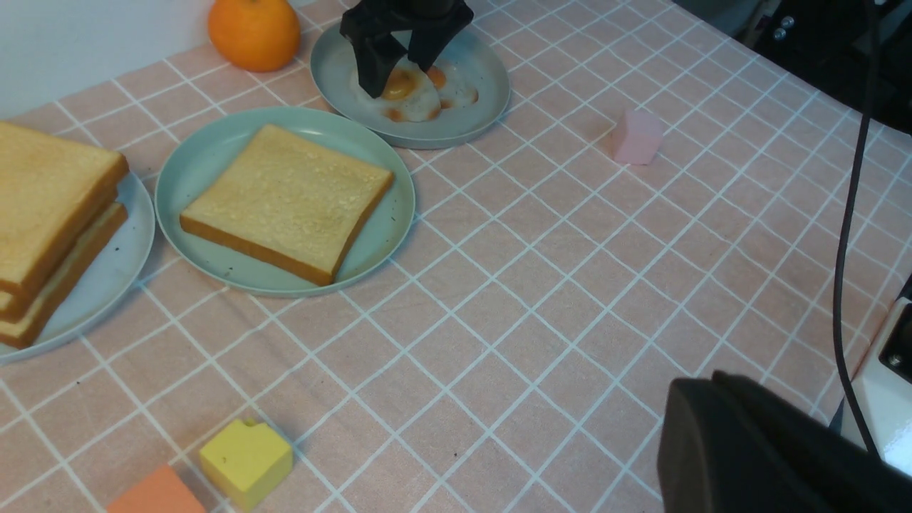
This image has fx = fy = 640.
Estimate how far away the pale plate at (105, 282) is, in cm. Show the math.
Actual size ≈ 12.9 cm
Opposite edges: (35, 355), (150, 201)
Apparent size = √((150 - 35)² + (355 - 201)²) = 192 px
Depth = focal length × actual size / apparent size = 640 × 12.9 / 192 = 43.0 cm
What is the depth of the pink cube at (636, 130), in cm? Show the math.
Actual size ≈ 4.8 cm
Opposite edges: (633, 164), (639, 111)
Apparent size = √((639 - 633)² + (164 - 111)²) = 53 px
Depth = focal length × actual size / apparent size = 640 × 4.8 / 53 = 58.0 cm
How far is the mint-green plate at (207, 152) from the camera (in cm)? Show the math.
Actual size ≈ 19.0 cm
Opposite edges: (154, 201), (415, 201)
Apparent size = 415 - 154 = 261 px
Depth = focal length × actual size / apparent size = 640 × 19.0 / 261 = 46.6 cm
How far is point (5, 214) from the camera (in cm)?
40.3
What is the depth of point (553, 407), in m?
0.443
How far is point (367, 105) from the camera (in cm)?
58.3
